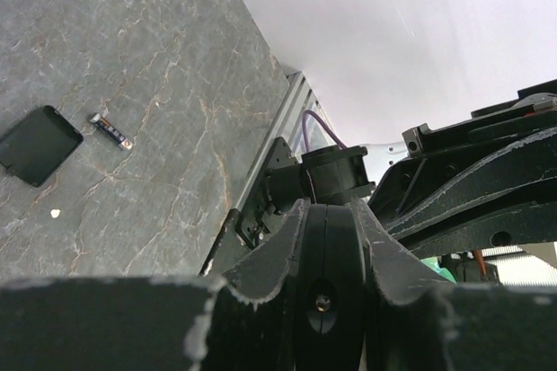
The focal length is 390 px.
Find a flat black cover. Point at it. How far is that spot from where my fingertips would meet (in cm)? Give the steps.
Where the fingertips would meet: at (330, 206), depth ≈ 14.9 cm
Flat black cover: at (36, 145), depth ≈ 28.8 cm
Ahead = object depth − fingertip depth = 28.8 − 14.9 = 13.9 cm
Right of the fingertips ≈ -22.3 cm
Down from the fingertips ≈ -2.7 cm
Distance = √(ahead² + right² + down²) = √(13.9² + (-22.3)² + (-2.7)²) = 26.4 cm
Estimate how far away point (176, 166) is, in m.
0.42
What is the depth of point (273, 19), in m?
0.71
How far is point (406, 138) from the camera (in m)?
0.24
